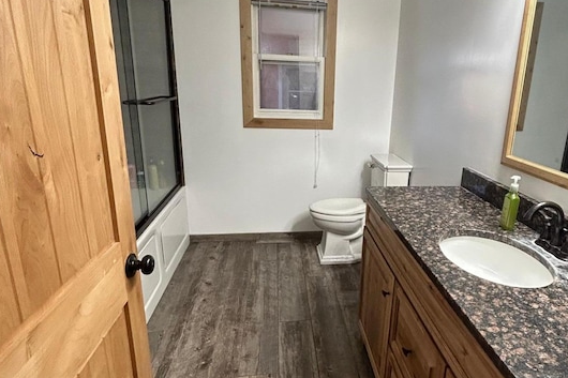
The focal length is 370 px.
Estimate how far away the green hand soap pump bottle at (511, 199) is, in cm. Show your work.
Endpoints: (515, 175), (506, 230)
True span ≈ 21.8 cm
Apparent span = √((515 − 506)² + (230 − 175)²) = 56 px
Distance = focal length × true span ÷ apparent span = 370 × 21.8 ÷ 56 = 144.0 cm
